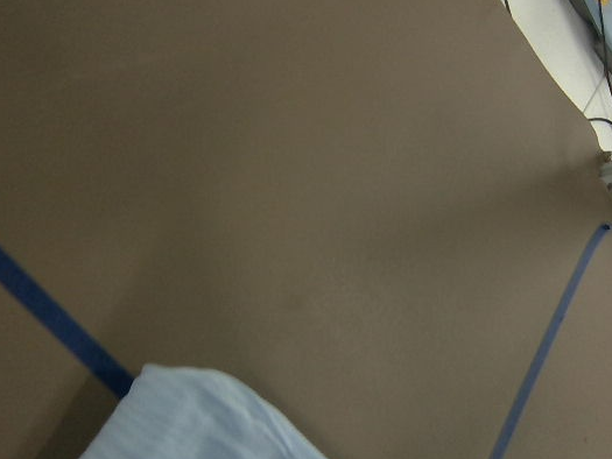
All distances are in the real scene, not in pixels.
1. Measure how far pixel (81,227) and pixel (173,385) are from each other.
83 millimeters.
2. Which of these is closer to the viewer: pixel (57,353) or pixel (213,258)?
Pixel (57,353).
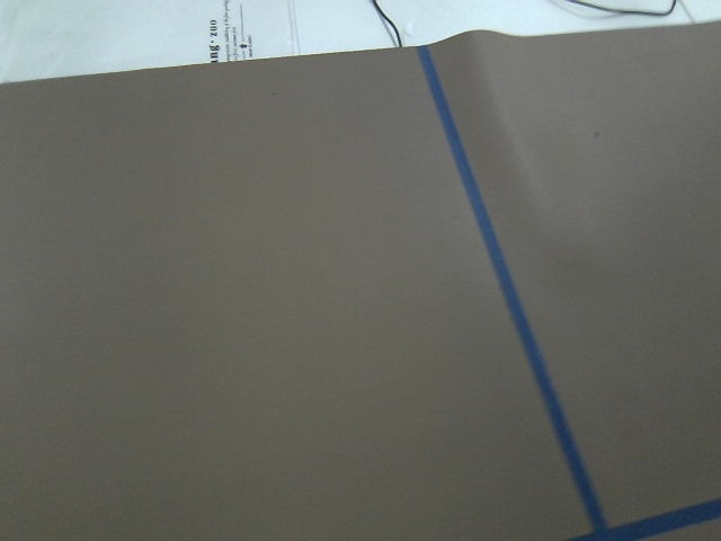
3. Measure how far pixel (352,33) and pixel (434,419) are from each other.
462 millimeters.
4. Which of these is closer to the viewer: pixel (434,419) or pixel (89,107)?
Pixel (434,419).
